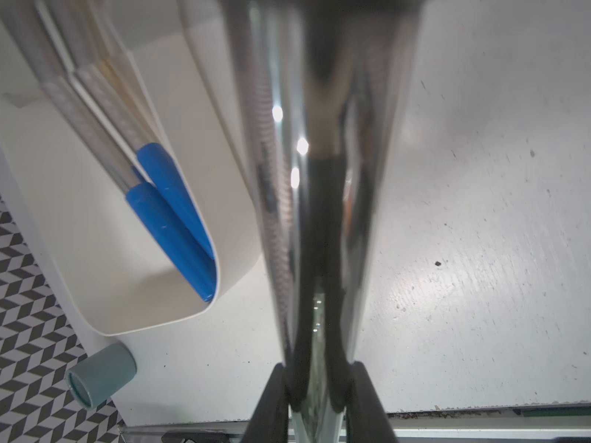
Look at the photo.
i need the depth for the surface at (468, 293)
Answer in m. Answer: 0.182 m
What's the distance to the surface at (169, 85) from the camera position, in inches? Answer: 7.3 in
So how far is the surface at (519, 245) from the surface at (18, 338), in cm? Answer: 80.5 cm
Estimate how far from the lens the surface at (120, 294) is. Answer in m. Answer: 0.332 m
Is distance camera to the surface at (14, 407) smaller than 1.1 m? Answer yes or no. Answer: Yes
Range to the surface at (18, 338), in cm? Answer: 49.4 cm
